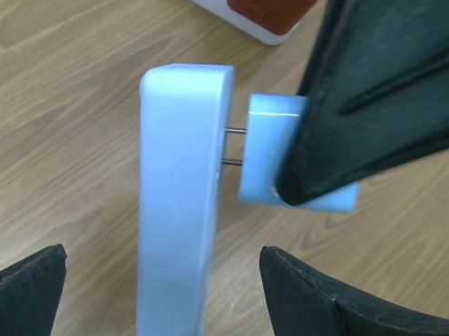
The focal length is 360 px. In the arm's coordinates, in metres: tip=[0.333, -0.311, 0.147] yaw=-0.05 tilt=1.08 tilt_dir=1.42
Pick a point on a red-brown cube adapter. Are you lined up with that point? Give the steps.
Red-brown cube adapter: at (277, 9)
Where the gripper would land if lowered vertically: (162, 252)
Gap right in the image ≈ 0.092 m
Gap up in the image ≈ 0.179 m
Image right, in the arm's axes = (cos(yaw), sin(yaw)) = (cos(-0.05), sin(-0.05)) = (0.999, -0.050)
Image up, in the arm's axes = (-sin(yaw), cos(yaw)) = (0.050, 0.999)
Move = gap right × image right + gap up × image up = 0.092 × (0.999, -0.050) + 0.179 × (0.050, 0.999) = (0.101, 0.174) m
Goal = tip + move = (0.333, -0.311) + (0.101, 0.174) = (0.434, -0.137) m
Length of the move = √(0.101² + 0.174²) = 0.201 m
Lined up (within 0.02 m)? 0.201 ≥ 0.02, so no
